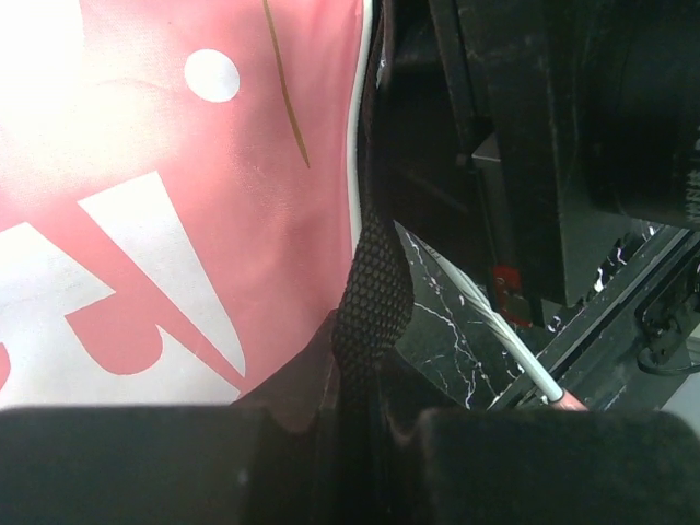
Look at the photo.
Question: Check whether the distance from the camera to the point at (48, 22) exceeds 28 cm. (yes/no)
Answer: No

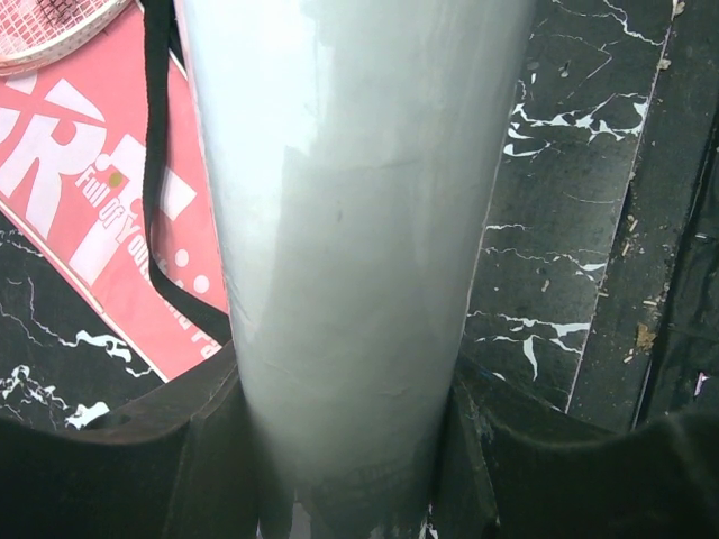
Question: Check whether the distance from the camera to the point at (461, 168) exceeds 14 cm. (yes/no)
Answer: No

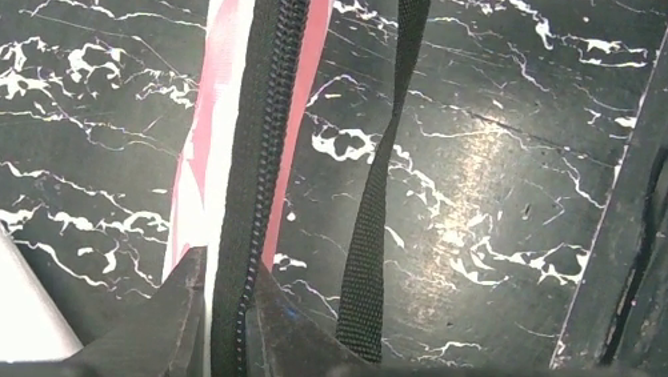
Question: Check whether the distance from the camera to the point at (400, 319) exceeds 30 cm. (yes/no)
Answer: Yes

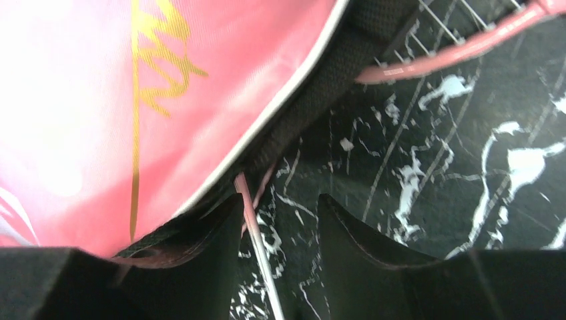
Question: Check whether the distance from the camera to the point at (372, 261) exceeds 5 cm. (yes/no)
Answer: Yes

